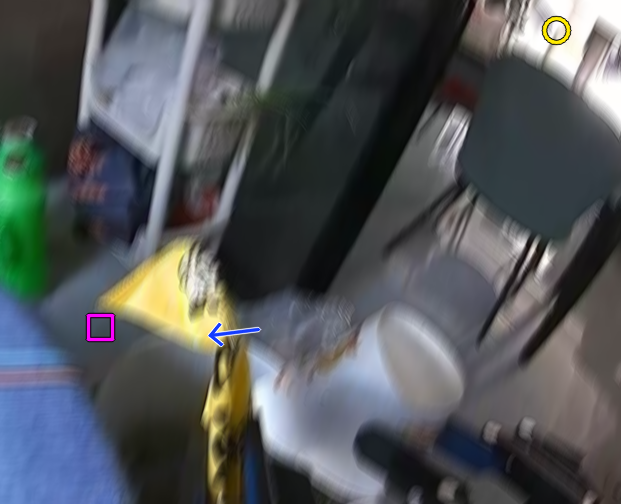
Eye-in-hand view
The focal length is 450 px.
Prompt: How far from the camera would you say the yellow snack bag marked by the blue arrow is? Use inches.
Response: 5.3

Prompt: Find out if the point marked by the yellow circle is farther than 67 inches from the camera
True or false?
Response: true

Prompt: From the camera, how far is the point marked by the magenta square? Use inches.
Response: 35.5

